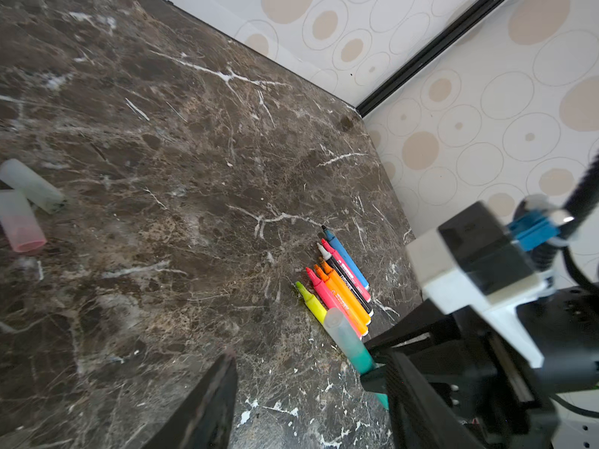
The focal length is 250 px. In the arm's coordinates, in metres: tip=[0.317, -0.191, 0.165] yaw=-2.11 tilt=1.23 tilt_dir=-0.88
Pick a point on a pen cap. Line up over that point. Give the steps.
Pen cap: pixel (16, 217)
Where the gripper would land: (166, 392)
Offset right in the picture ≈ -0.121 m
Offset up in the picture ≈ 0.081 m
Picture right, in the arm's axes = (cos(yaw), sin(yaw)) = (cos(-2.11), sin(-2.11)) = (-0.513, -0.858)
Picture up, in the arm's axes = (-sin(yaw), cos(yaw)) = (0.858, -0.513)
Move = offset right · picture right + offset up · picture up = -0.121 · (-0.513, -0.858) + 0.081 · (0.858, -0.513) = (0.132, 0.062) m
Goal = tip + move = (0.317, -0.191) + (0.132, 0.062) = (0.449, -0.129) m
Distance to move = √(0.132² + 0.062²) = 0.146 m
Lined up already (within 0.02 m)? 0.146 ≥ 0.02, so no
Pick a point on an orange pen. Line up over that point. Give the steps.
Orange pen: pixel (330, 283)
Where the gripper would land: (166, 392)
Offset right in the picture ≈ 0.172 m
Offset up in the picture ≈ 0.127 m
Picture right, in the arm's axes = (cos(yaw), sin(yaw)) = (cos(-2.11), sin(-2.11)) = (-0.513, -0.858)
Picture up, in the arm's axes = (-sin(yaw), cos(yaw)) = (0.858, -0.513)
Move = offset right · picture right + offset up · picture up = 0.172 · (-0.513, -0.858) + 0.127 · (0.858, -0.513) = (0.021, -0.213) m
Goal = tip + move = (0.317, -0.191) + (0.021, -0.213) = (0.338, -0.404) m
Distance to move = √(0.021² + (-0.213)²) = 0.214 m
Lined up already (within 0.02 m)? 0.214 ≥ 0.02, so no
